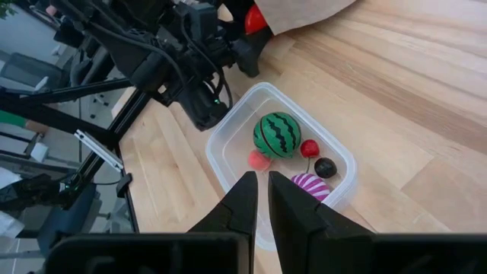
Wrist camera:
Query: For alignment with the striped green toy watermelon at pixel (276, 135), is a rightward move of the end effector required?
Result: yep
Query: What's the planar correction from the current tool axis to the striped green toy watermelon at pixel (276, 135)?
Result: Shift 1.1 inches right and 1.7 inches down.
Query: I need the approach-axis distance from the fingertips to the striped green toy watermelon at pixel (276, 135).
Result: Roughly 7.1 inches ahead of the tips.
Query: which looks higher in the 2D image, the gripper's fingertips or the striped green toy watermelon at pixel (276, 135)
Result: The striped green toy watermelon at pixel (276, 135) is higher in the 2D image.
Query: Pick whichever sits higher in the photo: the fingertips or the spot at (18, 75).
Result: In the photo, the spot at (18, 75) appears higher than the fingertips.
